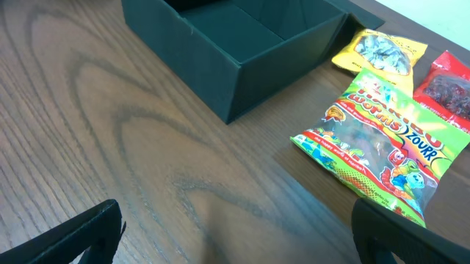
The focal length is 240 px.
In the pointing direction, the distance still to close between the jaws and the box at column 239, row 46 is 0.277 metres.
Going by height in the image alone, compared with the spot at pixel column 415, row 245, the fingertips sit higher.
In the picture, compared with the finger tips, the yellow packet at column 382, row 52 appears higher.
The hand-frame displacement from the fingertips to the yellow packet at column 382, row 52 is 0.211 metres right, 0.033 metres up and 0.280 metres forward.
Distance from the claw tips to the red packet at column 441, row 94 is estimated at 0.349 metres.
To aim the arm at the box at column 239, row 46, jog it 0.007 metres right and 0.040 metres up.
